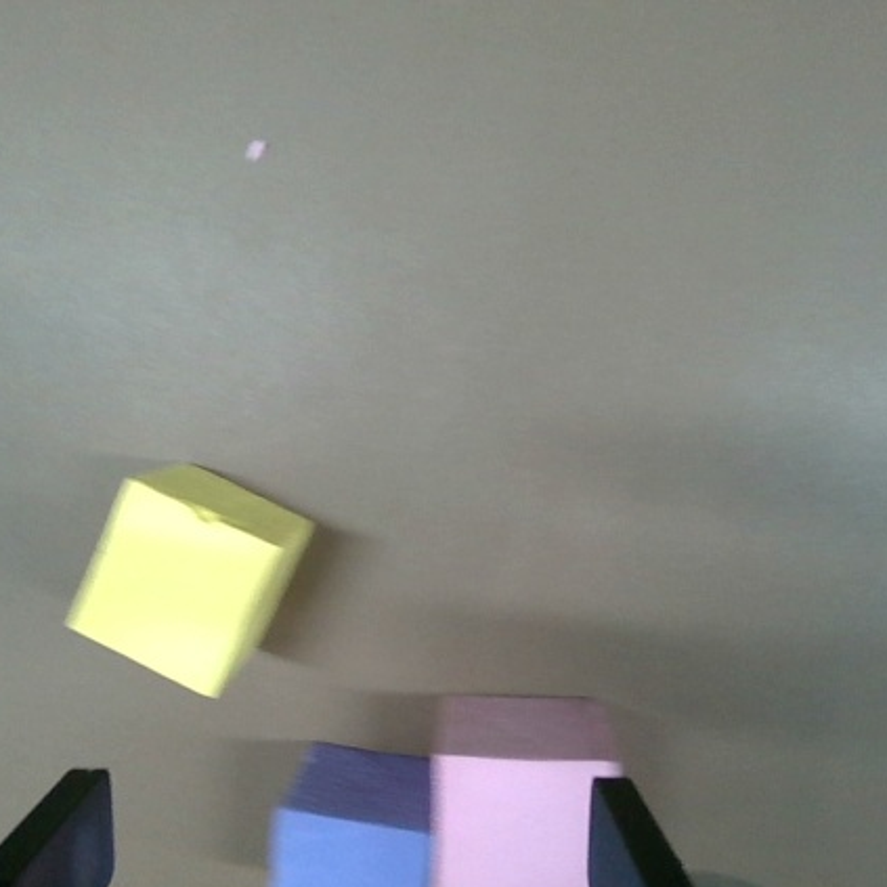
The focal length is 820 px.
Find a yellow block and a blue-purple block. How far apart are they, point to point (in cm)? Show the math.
Yellow block: pixel (193, 565), depth ≈ 28.9 cm
Blue-purple block: pixel (351, 844), depth ≈ 30.6 cm
Gap in the image plane ≈ 12.0 cm
Depth gap = 30.6 - 28.9 = 1.7 cm
Distance = sqrt(gap in the image plane^2 + depth gap^2) = sqrt(12.0^2 + 1.7^2) = 12.1 cm
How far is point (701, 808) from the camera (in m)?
0.346
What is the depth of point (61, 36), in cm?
32.0
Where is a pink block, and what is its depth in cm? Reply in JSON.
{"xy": [518, 760], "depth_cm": 29.4}
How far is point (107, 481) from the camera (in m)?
0.348
